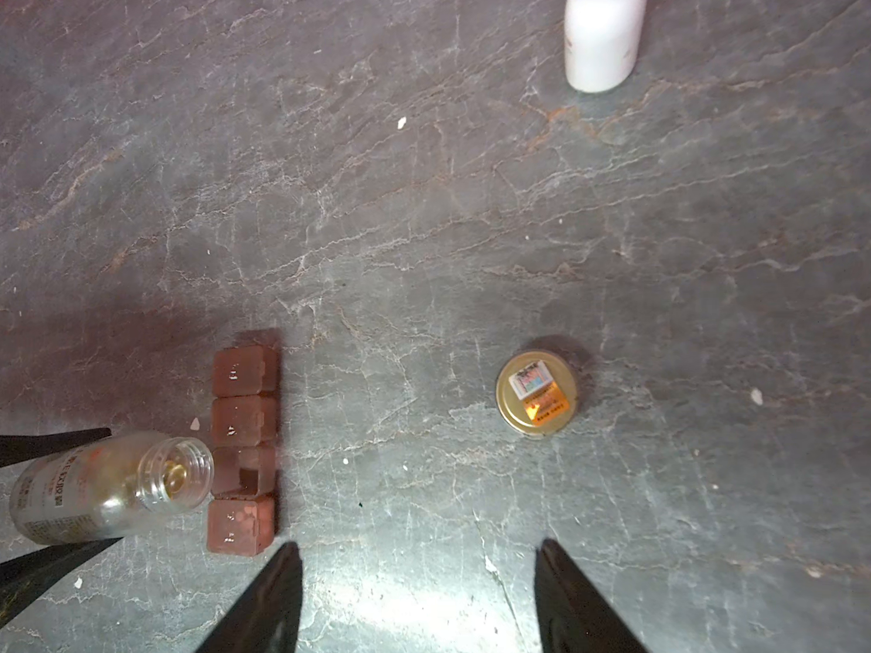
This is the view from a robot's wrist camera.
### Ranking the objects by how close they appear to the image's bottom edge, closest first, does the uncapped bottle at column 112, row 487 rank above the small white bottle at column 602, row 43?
yes

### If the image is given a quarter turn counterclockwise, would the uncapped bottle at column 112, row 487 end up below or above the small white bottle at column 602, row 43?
below

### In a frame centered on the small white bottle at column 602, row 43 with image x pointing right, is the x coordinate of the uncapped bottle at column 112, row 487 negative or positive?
negative

